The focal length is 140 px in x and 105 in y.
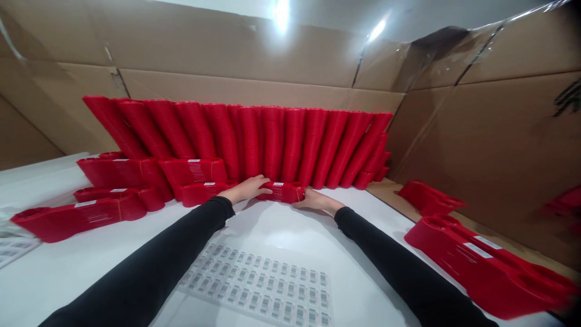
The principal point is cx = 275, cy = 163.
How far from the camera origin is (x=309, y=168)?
470 millimetres

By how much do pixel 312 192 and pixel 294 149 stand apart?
0.167 m

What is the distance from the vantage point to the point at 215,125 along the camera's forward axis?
1.193 ft

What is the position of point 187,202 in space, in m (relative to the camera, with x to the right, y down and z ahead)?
(-0.238, 0.142, 0.389)

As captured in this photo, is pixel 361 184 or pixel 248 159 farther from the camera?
pixel 361 184

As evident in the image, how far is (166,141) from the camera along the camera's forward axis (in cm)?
35.6

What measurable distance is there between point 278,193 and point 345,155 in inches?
10.54

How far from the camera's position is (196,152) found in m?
0.398

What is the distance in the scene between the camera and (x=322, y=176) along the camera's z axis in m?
0.495

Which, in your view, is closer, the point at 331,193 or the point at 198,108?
the point at 198,108

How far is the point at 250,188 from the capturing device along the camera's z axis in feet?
1.111

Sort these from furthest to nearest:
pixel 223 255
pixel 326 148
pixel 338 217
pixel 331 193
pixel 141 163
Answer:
pixel 331 193
pixel 326 148
pixel 141 163
pixel 338 217
pixel 223 255

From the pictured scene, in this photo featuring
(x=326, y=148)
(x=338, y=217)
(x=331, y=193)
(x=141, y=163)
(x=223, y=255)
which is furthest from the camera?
(x=331, y=193)

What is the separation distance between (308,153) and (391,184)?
409 millimetres

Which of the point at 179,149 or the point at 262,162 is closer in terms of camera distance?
the point at 179,149

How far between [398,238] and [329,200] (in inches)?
7.51

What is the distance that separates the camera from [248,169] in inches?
17.04

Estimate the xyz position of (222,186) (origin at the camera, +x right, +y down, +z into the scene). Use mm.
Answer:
(-143, 85, 387)

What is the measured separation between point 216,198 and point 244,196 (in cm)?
6.7

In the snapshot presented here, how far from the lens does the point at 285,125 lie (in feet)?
1.300

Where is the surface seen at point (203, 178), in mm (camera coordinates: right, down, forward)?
(-199, 56, 398)

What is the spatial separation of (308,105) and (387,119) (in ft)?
0.820

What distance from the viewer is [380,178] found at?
0.583 m
